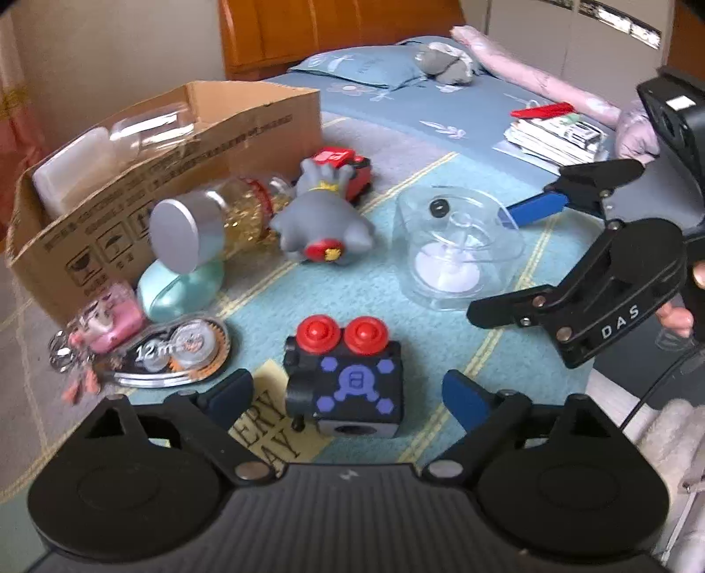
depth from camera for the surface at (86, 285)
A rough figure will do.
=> ~15 centimeters.
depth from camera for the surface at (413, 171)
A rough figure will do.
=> ~29 centimeters.
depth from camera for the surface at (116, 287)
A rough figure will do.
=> ~16 centimeters.
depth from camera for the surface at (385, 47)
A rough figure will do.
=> ~108 centimeters.
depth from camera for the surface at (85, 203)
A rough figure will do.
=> ~13 centimeters.
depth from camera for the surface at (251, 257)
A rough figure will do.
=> ~21 centimeters.
